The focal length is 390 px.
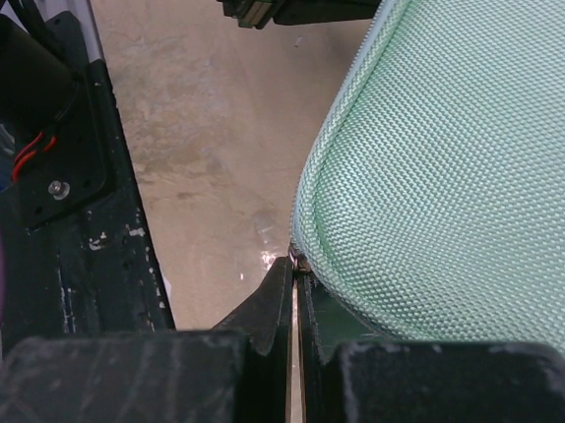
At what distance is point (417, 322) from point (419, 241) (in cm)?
2.2

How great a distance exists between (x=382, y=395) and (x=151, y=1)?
0.384 meters

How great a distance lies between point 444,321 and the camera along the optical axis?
0.097 metres

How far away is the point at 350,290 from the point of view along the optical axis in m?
0.106

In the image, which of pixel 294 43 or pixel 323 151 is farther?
pixel 294 43

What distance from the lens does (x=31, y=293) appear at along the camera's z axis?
256 mm

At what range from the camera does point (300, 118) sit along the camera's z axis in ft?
0.805

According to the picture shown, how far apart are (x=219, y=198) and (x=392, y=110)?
0.484 feet

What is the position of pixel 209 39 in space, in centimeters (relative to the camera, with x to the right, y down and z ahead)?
(-5.5, -13.0, 29.8)

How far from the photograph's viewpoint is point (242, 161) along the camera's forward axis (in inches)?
9.74

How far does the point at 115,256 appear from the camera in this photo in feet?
0.815

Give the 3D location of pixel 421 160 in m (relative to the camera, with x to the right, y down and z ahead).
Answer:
(0.040, -0.015, 0.110)

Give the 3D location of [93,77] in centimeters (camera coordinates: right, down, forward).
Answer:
(-15.3, -10.8, 31.9)

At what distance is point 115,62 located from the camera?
1.060 feet

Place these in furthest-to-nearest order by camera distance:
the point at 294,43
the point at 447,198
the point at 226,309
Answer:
1. the point at 294,43
2. the point at 226,309
3. the point at 447,198

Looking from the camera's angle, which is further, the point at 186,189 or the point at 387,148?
the point at 186,189

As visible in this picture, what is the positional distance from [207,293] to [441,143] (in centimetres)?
15.8

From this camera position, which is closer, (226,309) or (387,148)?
(387,148)

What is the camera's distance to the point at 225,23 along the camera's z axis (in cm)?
29.9

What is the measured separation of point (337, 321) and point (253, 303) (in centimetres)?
2.4

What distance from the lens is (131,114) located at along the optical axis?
29.5 cm

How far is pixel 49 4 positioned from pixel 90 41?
3.45 inches

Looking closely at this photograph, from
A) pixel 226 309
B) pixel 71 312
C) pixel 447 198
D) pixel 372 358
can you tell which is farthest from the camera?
pixel 71 312
